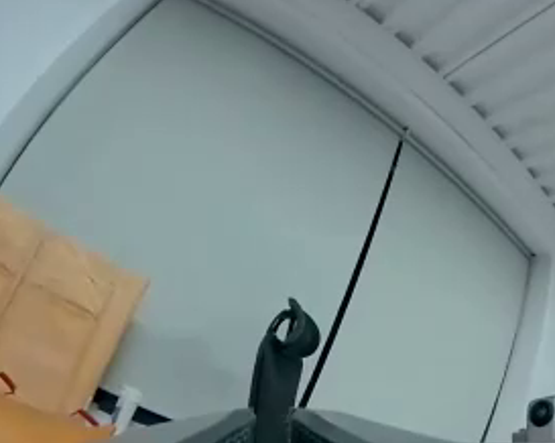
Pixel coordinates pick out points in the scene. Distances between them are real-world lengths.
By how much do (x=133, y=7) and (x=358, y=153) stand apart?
4.922ft

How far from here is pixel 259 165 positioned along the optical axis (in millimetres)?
1548

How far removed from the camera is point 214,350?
1.247m

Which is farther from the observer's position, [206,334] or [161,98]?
[161,98]

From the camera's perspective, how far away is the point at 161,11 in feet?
5.204

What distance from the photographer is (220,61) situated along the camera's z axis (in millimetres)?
1627

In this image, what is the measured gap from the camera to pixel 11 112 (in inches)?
38.98

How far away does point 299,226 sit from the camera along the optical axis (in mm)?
1546

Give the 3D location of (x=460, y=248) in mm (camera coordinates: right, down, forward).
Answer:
(1276, 165, 1964)

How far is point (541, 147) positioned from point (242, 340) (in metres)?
2.403

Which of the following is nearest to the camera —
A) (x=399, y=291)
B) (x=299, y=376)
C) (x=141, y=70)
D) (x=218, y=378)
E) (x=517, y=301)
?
(x=299, y=376)

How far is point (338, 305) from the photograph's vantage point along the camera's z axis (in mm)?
1517

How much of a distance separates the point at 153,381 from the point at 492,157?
8.274ft

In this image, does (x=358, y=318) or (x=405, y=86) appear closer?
(x=358, y=318)

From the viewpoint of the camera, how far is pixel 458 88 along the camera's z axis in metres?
1.864

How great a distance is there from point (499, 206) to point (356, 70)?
1513 mm

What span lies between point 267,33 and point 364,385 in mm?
2109

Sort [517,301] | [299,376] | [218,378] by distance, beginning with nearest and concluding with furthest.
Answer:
1. [299,376]
2. [218,378]
3. [517,301]

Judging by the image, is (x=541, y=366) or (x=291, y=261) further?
(x=541, y=366)

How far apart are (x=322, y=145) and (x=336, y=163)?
130 mm

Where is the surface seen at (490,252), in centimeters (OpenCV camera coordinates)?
(165.0, 20.3, 210.3)

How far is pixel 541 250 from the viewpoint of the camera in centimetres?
224.4

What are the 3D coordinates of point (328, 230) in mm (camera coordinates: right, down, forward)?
(266, 45, 1601)
